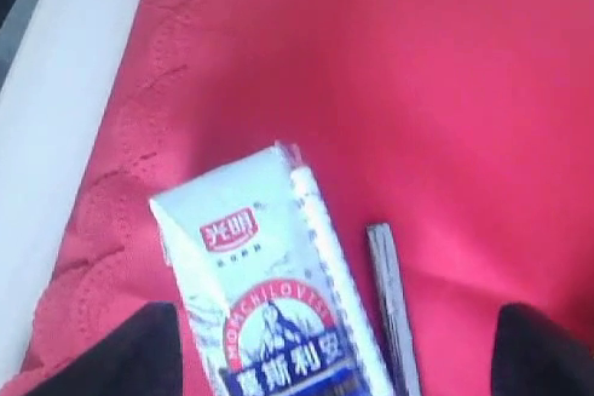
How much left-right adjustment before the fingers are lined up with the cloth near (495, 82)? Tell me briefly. About 6.8 cm to the right.
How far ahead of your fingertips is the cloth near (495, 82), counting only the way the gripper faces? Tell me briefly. Something like 15.0 cm.
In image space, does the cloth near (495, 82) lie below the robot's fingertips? No.
